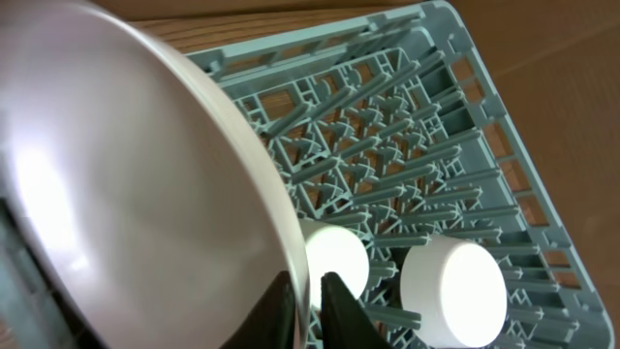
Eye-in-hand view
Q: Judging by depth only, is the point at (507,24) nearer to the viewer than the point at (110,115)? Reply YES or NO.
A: NO
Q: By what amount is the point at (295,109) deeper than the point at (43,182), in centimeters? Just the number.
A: 17.9
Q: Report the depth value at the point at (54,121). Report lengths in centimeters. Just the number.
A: 14.0
